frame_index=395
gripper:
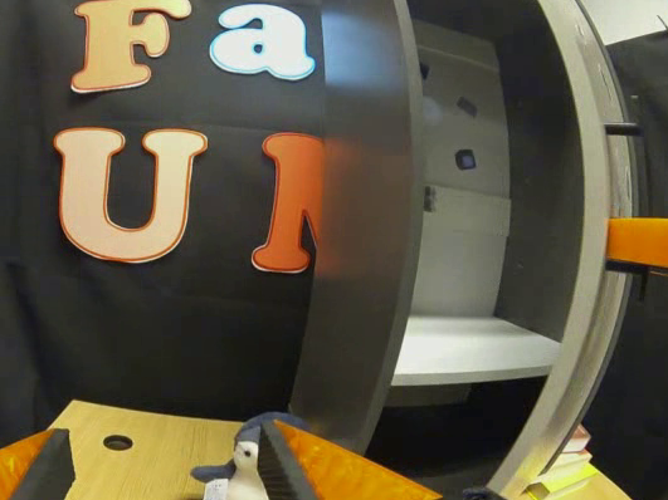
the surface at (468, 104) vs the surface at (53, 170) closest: the surface at (53, 170)
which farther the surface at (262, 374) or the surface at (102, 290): the surface at (262, 374)
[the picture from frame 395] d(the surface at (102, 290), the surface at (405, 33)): 73.8cm
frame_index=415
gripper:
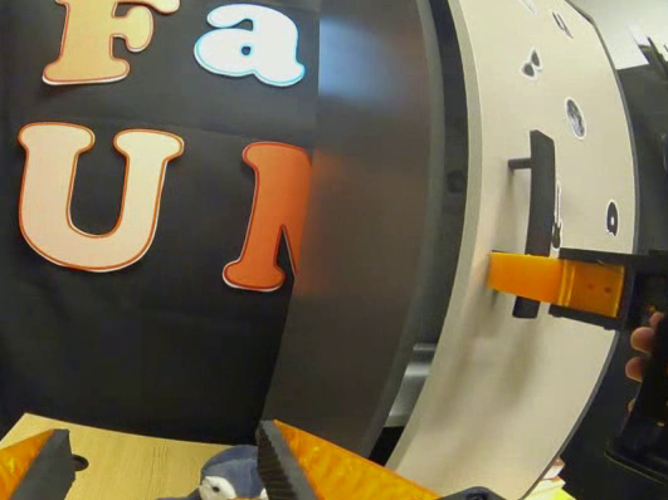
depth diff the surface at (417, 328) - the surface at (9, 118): -20.1cm
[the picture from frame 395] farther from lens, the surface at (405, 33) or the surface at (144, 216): the surface at (144, 216)
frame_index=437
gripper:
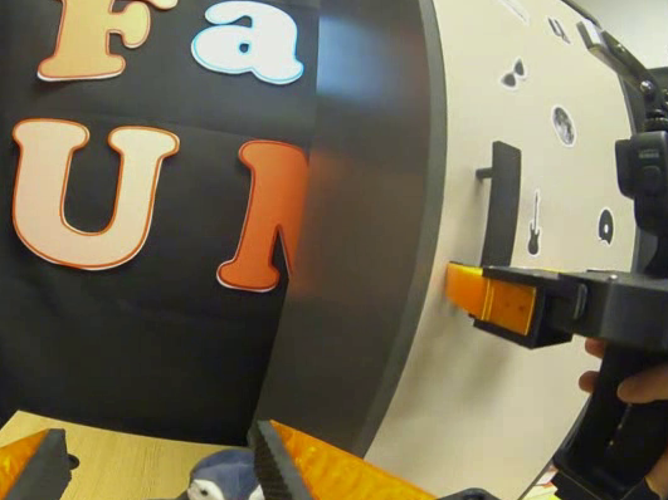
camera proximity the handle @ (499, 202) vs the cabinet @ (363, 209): the handle
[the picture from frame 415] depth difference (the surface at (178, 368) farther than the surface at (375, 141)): 28.3cm
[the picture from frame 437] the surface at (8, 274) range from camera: 55.0cm
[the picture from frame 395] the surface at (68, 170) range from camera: 66.0cm
